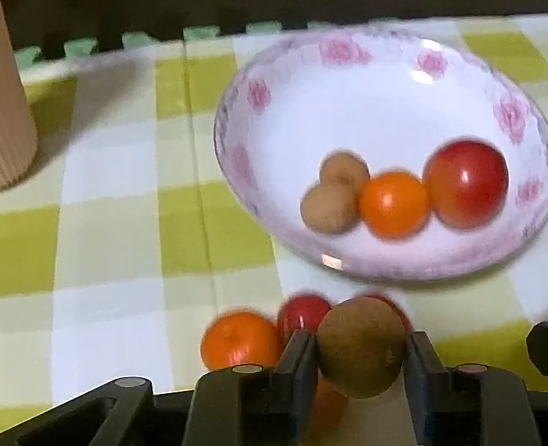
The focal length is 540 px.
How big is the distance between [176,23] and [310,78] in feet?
0.411

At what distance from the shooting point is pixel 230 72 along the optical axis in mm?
347

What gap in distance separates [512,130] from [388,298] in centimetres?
13.4

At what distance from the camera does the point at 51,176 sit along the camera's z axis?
29.5cm

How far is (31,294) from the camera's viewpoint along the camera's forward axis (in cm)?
24.7

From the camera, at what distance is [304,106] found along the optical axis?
312mm

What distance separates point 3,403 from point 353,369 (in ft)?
0.542

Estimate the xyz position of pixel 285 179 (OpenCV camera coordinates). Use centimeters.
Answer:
(0.6, -2.2, 27.9)

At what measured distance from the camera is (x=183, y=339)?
0.769 feet

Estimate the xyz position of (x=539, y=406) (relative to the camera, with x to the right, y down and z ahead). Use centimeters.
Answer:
(4.7, 3.4, 8.6)

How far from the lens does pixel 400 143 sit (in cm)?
29.8

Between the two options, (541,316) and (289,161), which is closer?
(541,316)

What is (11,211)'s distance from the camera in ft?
0.916

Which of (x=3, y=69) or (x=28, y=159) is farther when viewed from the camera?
(x=28, y=159)

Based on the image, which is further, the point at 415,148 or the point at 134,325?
the point at 415,148

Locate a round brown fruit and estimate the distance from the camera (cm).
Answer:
[362, 347], 14.1 cm

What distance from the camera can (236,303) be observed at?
24.6 centimetres

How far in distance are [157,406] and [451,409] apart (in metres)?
0.057
